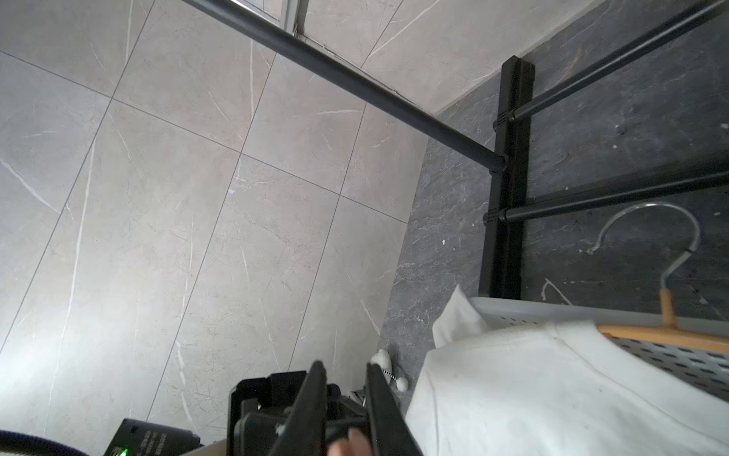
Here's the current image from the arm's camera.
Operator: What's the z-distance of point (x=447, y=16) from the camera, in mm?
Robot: 463 millimetres.
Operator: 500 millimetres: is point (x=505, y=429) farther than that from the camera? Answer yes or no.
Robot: No.
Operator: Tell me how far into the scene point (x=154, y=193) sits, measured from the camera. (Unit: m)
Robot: 0.519 metres.
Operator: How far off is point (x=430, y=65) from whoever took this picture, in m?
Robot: 0.573 metres.
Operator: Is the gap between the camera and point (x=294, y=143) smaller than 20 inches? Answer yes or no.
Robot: No.
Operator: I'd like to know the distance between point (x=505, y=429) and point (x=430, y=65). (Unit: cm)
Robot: 61.9 centimetres.
